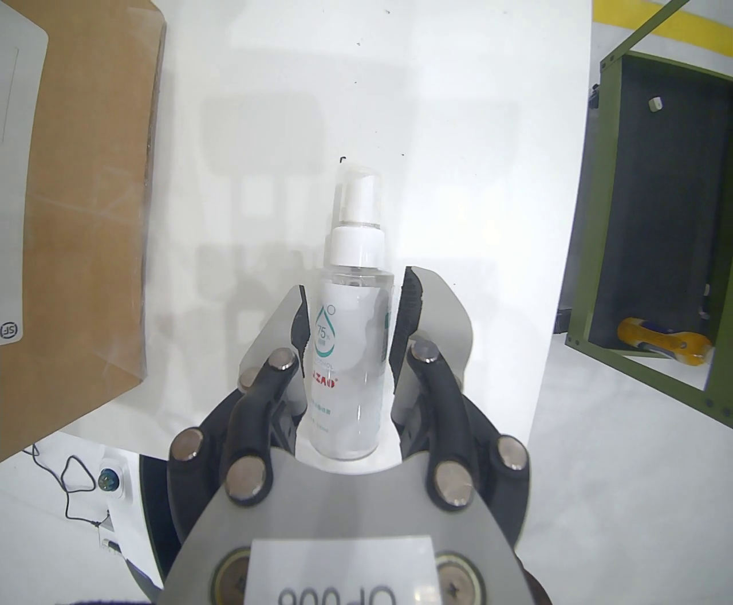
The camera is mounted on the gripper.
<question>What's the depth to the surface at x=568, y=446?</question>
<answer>Close to 0.765 m.</answer>
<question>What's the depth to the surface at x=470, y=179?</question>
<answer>Close to 0.144 m.</answer>
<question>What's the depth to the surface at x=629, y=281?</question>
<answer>Close to 0.579 m.</answer>
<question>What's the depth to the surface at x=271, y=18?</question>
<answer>Close to 0.144 m.</answer>
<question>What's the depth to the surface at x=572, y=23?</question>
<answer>Close to 0.126 m.</answer>
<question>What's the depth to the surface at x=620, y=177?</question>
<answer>Close to 0.552 m.</answer>
